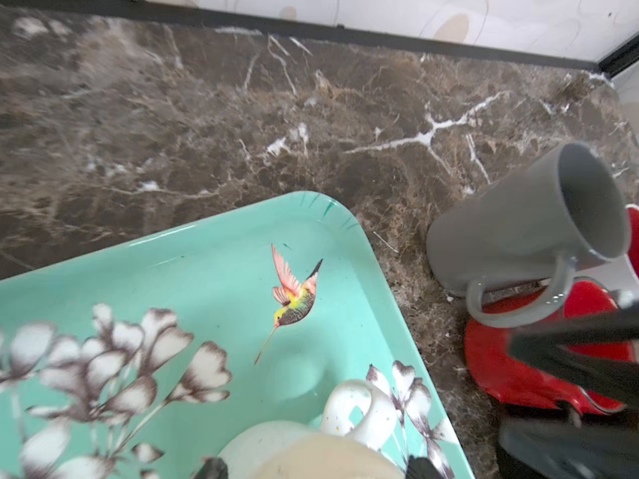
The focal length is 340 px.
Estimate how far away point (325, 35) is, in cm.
31.5
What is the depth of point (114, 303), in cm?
18.5
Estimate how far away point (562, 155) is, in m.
0.223
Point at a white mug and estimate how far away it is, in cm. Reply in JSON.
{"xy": [631, 281], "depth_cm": 29.1}
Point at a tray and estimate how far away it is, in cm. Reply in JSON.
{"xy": [21, 442], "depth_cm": 15.6}
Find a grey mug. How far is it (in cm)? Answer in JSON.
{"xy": [544, 224], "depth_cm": 20.8}
